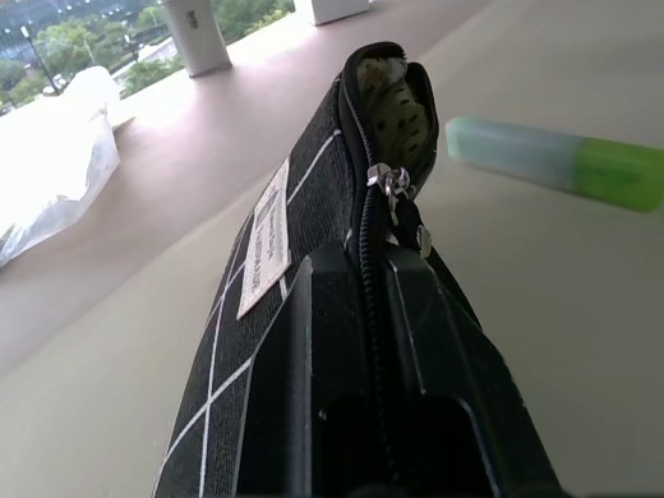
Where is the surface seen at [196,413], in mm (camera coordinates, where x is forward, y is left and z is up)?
(119, 32, -39)

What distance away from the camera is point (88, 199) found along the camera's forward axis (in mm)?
311

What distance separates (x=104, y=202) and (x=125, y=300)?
0.125 metres

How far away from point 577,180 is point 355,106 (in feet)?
0.382

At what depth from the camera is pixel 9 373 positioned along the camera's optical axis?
0.202m

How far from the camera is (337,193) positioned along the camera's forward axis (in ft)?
0.372

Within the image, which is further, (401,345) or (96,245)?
(96,245)

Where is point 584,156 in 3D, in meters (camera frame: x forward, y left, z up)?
(0.194, -0.097, 0.036)

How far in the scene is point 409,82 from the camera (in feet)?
0.477

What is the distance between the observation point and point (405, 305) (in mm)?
72

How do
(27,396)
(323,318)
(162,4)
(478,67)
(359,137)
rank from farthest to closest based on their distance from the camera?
(162,4), (478,67), (27,396), (359,137), (323,318)

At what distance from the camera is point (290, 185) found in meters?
0.144

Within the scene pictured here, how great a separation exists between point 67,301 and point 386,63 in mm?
187

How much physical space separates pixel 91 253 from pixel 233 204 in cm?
8.2

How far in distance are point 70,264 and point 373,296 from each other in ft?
0.787

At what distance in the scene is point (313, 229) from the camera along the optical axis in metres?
0.117

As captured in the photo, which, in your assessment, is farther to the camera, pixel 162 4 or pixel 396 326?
pixel 162 4

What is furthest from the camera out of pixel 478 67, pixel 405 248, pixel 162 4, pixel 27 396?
pixel 162 4

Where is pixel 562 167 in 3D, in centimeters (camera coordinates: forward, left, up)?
(20.3, -9.2, 3.3)

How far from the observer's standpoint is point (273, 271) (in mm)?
126

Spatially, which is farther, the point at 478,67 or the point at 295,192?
the point at 478,67

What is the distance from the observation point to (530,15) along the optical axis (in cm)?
40.5

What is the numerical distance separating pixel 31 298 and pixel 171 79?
426 millimetres
